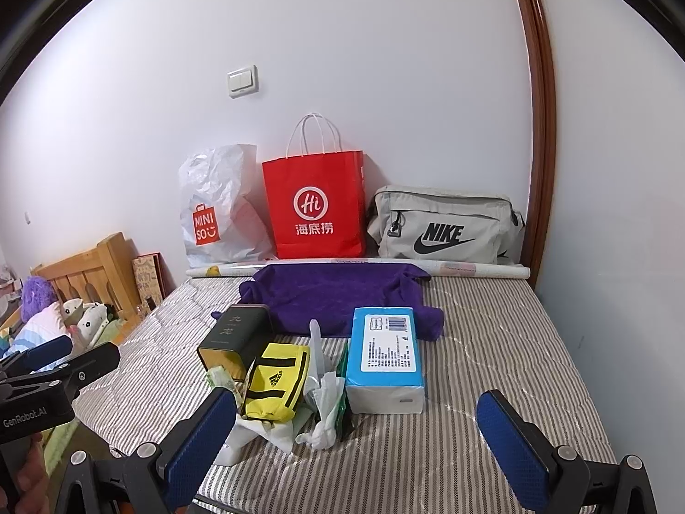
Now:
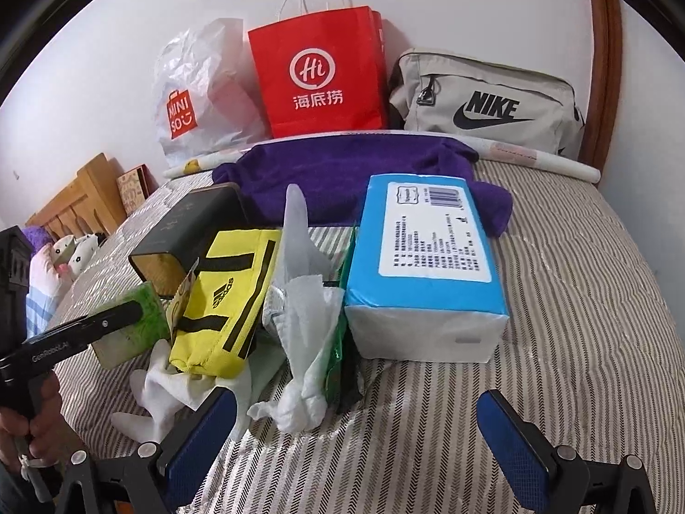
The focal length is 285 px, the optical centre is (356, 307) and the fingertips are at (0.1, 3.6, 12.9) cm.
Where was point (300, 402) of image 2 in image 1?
[324, 432]
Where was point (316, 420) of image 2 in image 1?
[331, 443]
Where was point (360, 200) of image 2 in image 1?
[348, 324]
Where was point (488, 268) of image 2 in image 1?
[415, 365]
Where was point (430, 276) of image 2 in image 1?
[385, 370]
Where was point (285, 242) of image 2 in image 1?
[314, 354]
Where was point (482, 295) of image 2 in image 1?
[411, 378]
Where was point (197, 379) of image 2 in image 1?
[266, 422]
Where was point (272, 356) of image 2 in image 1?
[304, 410]
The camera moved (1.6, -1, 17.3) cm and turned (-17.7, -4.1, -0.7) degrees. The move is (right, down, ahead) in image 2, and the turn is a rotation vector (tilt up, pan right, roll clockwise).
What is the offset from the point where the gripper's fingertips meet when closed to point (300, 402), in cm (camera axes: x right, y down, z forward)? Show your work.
Same point in image 1: (324, 432)
Lens distortion: too large to triangulate
Depth by eye ≈ 14.7 cm
Right of the camera ≈ -3.0 cm
Down from the camera ≈ 5.2 cm
Offset = (right, down, depth) − fingertips = (-3.0, 5.2, 14.7) − (0.1, 3.6, 12.9) = (-3.1, 1.6, 1.8) cm
Between the fingers? no
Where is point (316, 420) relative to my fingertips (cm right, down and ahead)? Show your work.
Same point in image 1: (331, 443)
Lens distortion: too large to triangulate
Depth by eye ≈ 15.2 cm
Right of the camera ≈ -2.3 cm
Down from the camera ≈ 6.4 cm
Offset = (right, down, depth) − fingertips = (-2.3, 6.4, 15.2) − (0.1, 3.6, 12.9) = (-2.4, 2.8, 2.3) cm
Between the fingers? no
